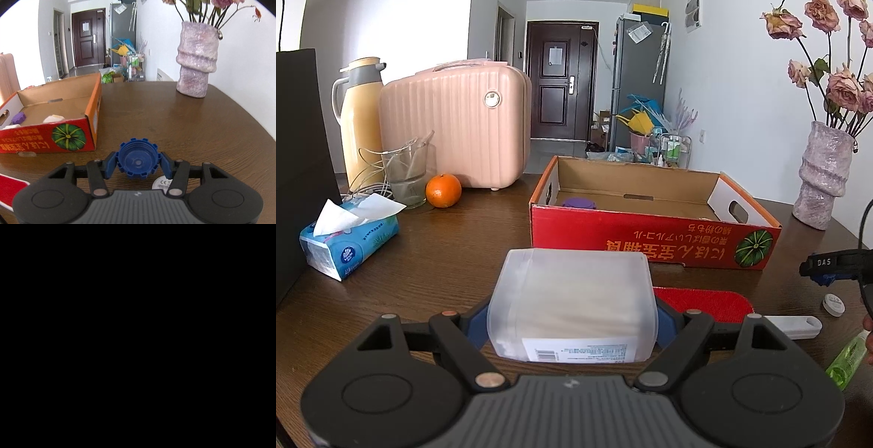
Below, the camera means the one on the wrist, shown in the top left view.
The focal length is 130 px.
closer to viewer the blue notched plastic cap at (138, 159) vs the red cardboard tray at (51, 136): The blue notched plastic cap
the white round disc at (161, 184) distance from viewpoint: 153 mm
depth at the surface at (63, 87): 330 mm
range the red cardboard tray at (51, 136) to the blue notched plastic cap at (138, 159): 138 mm
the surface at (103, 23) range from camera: 3151 mm
